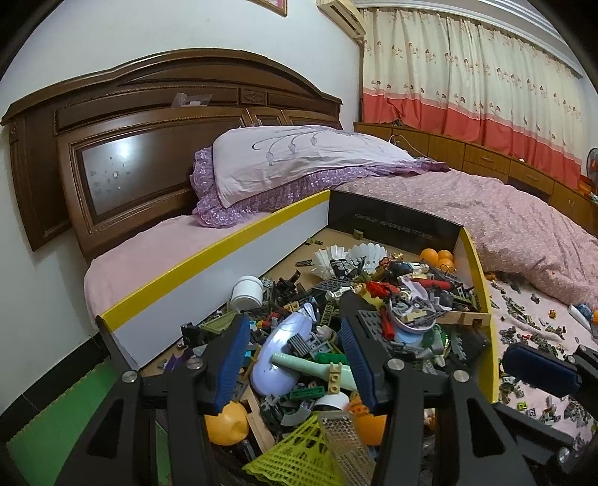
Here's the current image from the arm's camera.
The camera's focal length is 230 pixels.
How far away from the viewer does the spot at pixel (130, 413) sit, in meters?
approx. 0.045 m
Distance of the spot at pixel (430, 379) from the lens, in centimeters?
approx. 6.5 cm
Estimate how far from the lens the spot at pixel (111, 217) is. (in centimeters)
approx. 43.9 cm
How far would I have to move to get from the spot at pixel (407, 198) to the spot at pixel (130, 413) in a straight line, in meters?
approx. 0.551 m
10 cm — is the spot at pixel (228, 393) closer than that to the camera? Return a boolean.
true
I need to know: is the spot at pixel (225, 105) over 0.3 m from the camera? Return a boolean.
true
